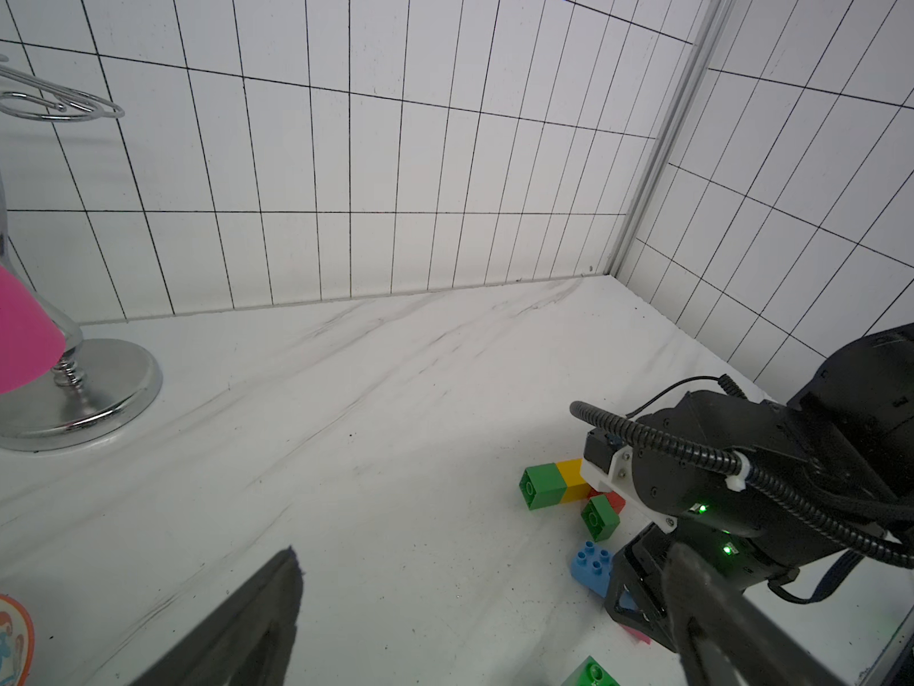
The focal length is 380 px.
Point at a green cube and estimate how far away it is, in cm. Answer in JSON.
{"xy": [602, 518], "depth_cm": 40.0}
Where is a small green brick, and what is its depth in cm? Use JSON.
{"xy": [541, 482], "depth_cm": 41.7}
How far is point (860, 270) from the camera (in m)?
0.586
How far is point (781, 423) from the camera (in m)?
0.202
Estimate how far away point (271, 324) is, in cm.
56.3
